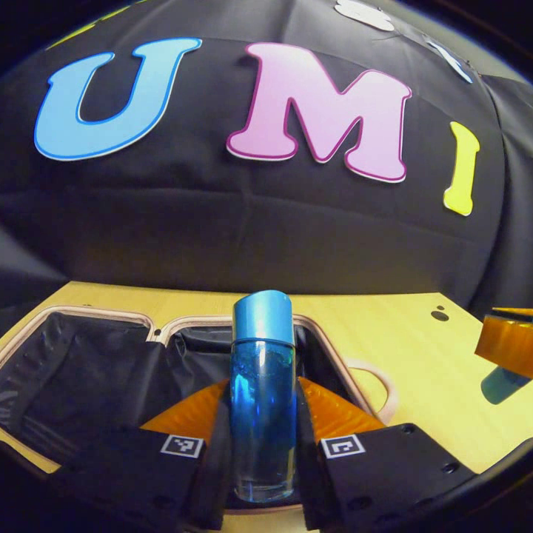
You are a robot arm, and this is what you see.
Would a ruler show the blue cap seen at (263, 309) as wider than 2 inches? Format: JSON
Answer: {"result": false}
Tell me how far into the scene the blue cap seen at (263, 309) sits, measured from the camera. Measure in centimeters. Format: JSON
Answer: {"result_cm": 13.1}
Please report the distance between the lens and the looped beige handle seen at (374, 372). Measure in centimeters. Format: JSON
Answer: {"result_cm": 33.2}
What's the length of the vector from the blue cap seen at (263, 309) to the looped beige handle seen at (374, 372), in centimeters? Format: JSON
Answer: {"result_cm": 32.0}
